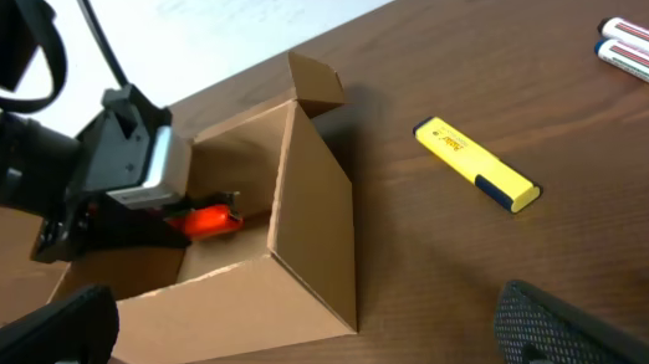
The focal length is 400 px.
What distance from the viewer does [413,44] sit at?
458mm

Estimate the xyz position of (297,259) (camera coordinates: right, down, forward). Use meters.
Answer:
(-0.015, 0.041, 0.219)

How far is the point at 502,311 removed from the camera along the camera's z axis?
0.097 m

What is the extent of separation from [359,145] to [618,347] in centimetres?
32.6

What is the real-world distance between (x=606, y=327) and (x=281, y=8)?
593mm

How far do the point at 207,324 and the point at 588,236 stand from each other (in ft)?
0.757

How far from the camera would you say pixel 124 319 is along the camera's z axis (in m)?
0.251

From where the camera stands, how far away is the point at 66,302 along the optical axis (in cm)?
7.9

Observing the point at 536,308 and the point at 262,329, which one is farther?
the point at 262,329

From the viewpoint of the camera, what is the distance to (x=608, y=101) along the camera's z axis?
0.285 metres

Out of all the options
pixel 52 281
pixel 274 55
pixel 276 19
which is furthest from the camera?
pixel 274 55

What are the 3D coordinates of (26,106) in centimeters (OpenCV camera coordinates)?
(-19.1, -4.8, 24.4)

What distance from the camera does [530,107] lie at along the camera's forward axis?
31.6cm

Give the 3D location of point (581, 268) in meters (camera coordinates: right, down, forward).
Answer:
(0.137, 0.046, 0.224)

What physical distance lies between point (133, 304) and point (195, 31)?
0.506 metres

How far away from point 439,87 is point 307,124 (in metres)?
0.156

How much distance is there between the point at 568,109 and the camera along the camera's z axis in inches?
11.67

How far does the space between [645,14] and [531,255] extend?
0.232 meters

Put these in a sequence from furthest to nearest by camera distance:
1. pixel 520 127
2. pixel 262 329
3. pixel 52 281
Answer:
pixel 52 281
pixel 520 127
pixel 262 329

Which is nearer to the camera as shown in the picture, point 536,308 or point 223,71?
point 536,308

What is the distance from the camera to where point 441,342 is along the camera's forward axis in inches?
9.16

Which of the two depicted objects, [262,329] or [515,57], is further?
[515,57]

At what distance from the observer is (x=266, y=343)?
277 mm
